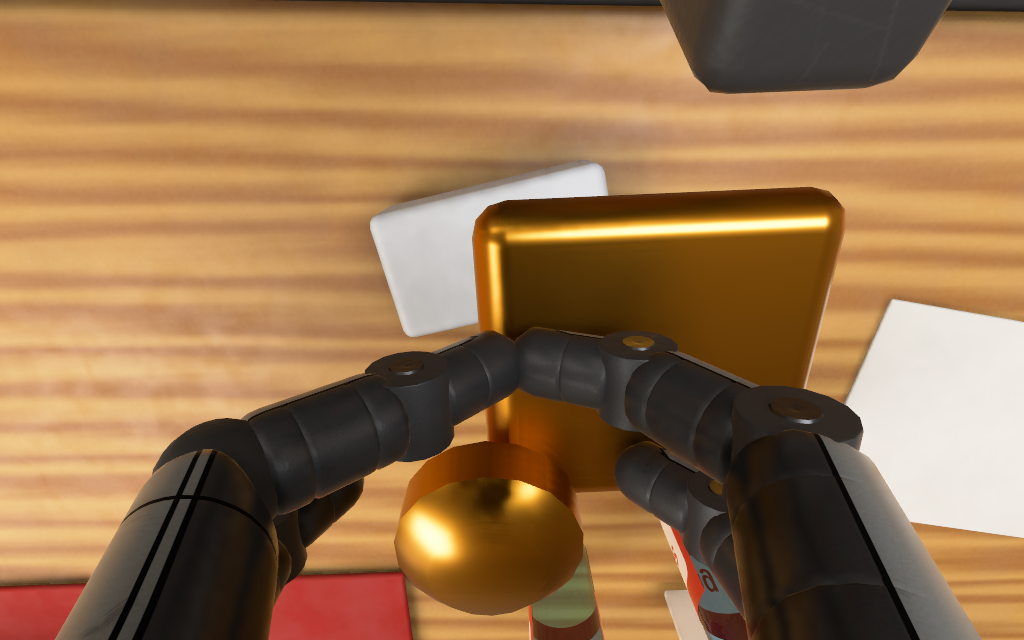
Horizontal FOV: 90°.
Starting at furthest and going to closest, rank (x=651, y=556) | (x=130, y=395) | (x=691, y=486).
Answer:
(x=651, y=556) → (x=130, y=395) → (x=691, y=486)

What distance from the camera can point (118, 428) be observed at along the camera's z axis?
45.3 centimetres

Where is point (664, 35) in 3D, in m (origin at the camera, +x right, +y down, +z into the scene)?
(0.105, -0.197, 0.355)

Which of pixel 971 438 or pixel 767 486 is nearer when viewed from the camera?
pixel 767 486

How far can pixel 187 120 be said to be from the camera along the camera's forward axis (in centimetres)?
36.9

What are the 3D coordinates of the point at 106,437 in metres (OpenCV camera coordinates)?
(-0.360, 0.104, 0.456)

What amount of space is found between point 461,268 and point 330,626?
16.31 inches

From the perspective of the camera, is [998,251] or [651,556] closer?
[998,251]

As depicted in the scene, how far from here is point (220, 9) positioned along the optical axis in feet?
1.135

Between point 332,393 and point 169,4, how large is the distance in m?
0.394

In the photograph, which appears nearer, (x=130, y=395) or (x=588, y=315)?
(x=588, y=315)

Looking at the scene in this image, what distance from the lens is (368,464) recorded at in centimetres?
8.8

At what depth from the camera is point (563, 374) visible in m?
0.108

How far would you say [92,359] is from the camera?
1.413 ft

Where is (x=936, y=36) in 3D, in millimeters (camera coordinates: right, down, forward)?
(295, -197, 357)

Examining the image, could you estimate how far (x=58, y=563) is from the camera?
50.3cm

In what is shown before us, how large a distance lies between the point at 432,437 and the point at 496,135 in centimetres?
31.9

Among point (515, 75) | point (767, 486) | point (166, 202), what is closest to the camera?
point (767, 486)

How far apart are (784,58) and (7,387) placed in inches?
23.92

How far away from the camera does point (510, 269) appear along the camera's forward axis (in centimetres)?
12.0

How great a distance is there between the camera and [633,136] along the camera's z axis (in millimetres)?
377

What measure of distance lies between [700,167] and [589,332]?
0.308m

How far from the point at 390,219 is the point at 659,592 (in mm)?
457
